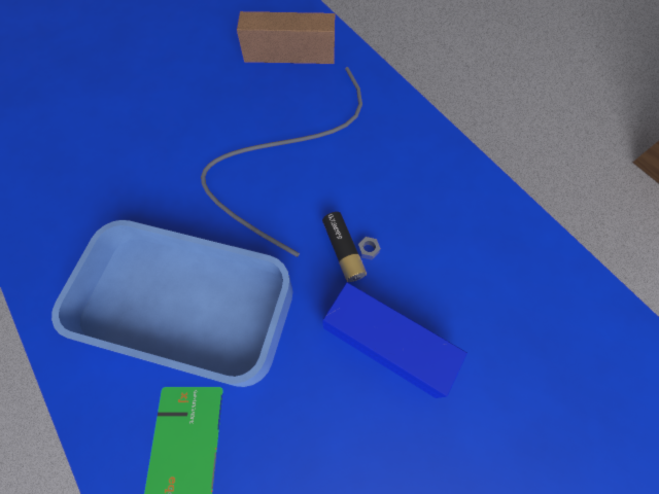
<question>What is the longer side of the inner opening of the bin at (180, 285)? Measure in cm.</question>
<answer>Approximately 18.0 centimeters</answer>
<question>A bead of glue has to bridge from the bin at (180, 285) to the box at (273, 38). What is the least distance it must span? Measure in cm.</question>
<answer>Approximately 26.2 centimeters</answer>
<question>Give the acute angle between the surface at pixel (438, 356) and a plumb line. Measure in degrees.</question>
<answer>Approximately 90°</answer>
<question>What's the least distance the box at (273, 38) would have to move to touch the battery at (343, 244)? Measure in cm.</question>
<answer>Approximately 22.6 centimeters</answer>
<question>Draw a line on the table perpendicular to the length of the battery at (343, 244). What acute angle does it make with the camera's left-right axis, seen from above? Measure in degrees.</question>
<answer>Approximately 21°</answer>
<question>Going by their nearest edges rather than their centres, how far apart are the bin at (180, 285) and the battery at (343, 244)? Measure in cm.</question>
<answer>Approximately 5.0 centimeters</answer>
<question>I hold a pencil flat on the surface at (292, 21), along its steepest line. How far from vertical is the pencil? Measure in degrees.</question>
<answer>Approximately 90°</answer>
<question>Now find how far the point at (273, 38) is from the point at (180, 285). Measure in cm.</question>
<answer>Approximately 31.4 centimeters</answer>
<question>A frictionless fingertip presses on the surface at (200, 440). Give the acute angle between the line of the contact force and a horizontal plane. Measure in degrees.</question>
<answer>Approximately 90°</answer>
